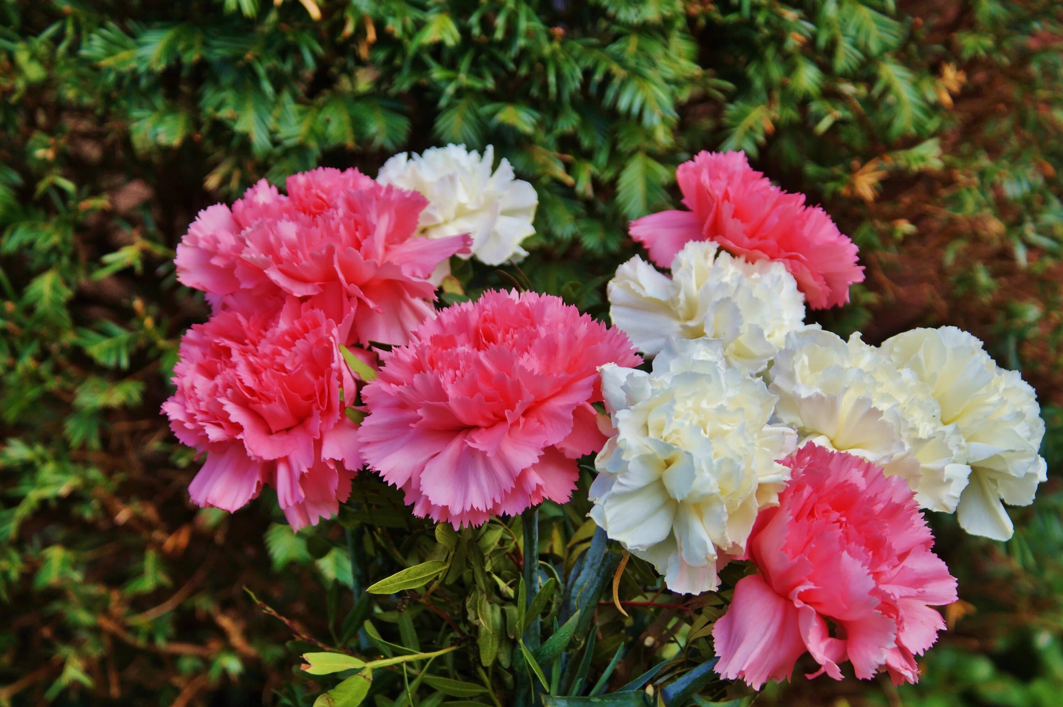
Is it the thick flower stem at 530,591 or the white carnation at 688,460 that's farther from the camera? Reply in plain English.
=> Measured from the camera, the farther of the thick flower stem at 530,591 and the white carnation at 688,460 is the thick flower stem.
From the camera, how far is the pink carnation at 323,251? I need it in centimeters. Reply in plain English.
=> The distance between the lens and the pink carnation at 323,251 is 28.7 cm.
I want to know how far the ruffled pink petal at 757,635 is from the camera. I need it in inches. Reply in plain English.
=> In camera coordinates, the ruffled pink petal at 757,635 has a depth of 9.8 in.
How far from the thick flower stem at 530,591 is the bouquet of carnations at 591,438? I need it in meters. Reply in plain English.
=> The straight-line distance between the bouquet of carnations at 591,438 and the thick flower stem at 530,591 is 0.063 m.
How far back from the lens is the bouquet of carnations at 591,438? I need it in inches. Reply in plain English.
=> The distance between the lens and the bouquet of carnations at 591,438 is 10.6 in.
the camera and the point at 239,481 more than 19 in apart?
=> Nope
